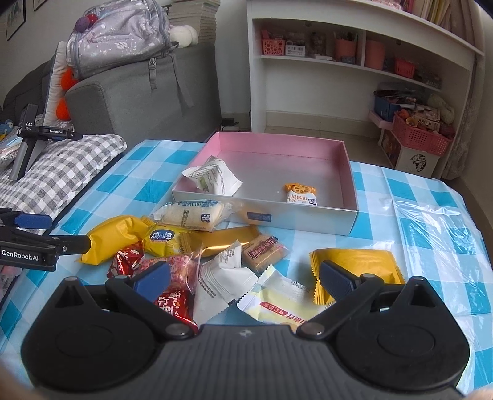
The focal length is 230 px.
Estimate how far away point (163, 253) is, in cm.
26.4
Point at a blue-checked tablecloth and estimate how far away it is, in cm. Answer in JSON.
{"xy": [410, 234], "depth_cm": 27.5}
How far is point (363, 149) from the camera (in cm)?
108.9
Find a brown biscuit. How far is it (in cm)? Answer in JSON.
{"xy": [263, 252], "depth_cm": 25.3}
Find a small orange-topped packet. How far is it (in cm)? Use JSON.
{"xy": [300, 192], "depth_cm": 32.7}
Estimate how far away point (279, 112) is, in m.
1.235
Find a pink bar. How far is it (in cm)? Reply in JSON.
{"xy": [182, 268], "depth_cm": 21.8}
